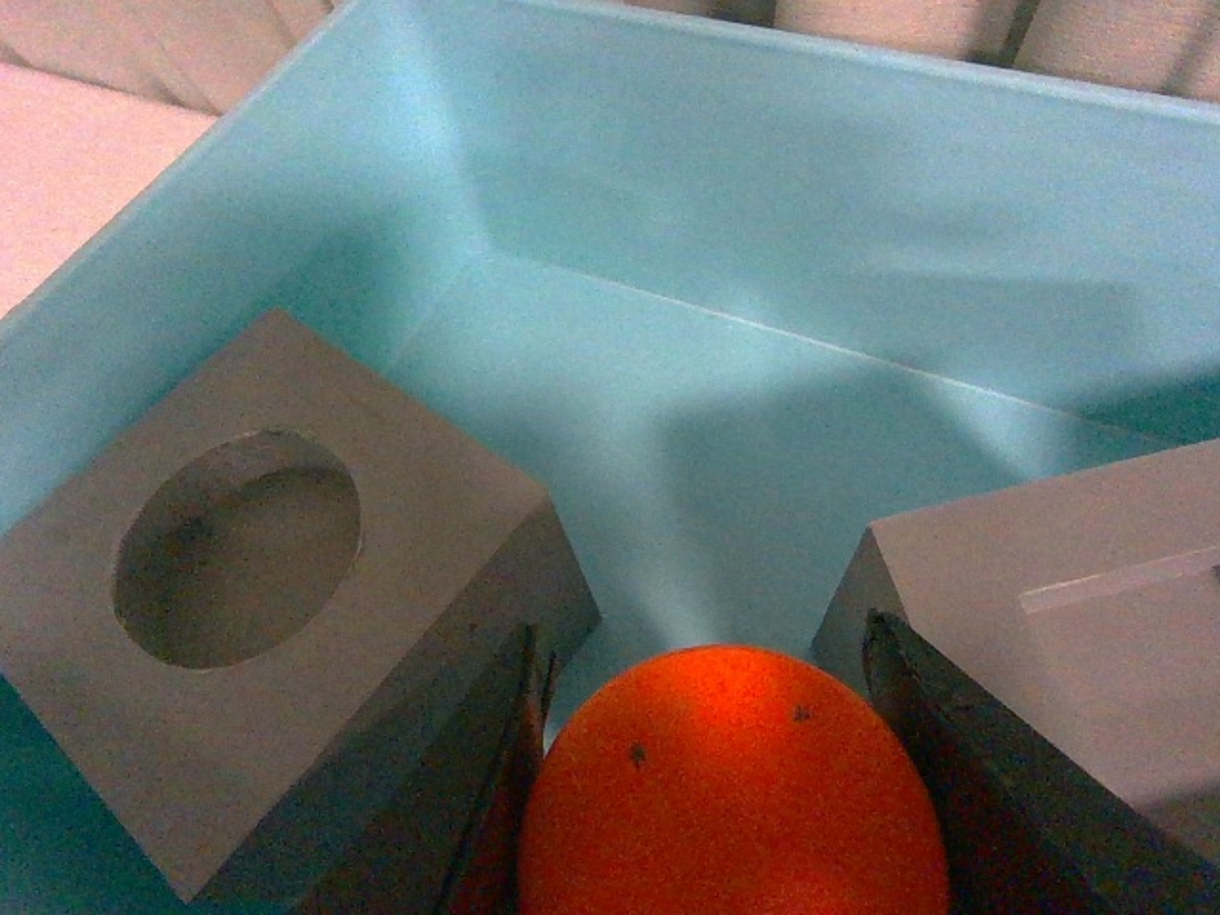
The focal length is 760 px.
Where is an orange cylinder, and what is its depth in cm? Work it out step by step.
Position in the image: (736, 790)
Endpoints: (536, 780), (921, 780)
Apparent size = 921 - 536 = 385 px
Real size ~ 4.1 cm
Distance from the camera = focal length * real size / apparent size = 760 * 4.1 / 385 = 8.1 cm
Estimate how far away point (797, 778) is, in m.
0.077
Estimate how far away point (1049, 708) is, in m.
0.123
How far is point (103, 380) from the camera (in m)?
0.179
